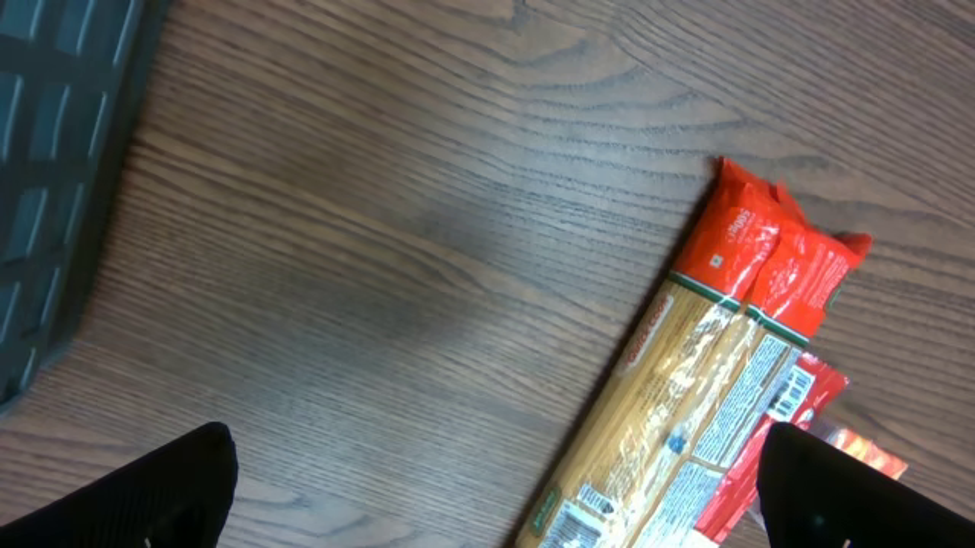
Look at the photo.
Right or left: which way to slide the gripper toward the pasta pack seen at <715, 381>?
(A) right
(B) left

A

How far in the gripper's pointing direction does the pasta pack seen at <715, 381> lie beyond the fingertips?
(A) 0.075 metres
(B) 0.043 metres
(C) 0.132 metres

C

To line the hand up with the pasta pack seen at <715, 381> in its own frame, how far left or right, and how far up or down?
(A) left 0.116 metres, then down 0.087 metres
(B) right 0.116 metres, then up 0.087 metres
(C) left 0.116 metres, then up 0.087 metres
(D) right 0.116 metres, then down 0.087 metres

D

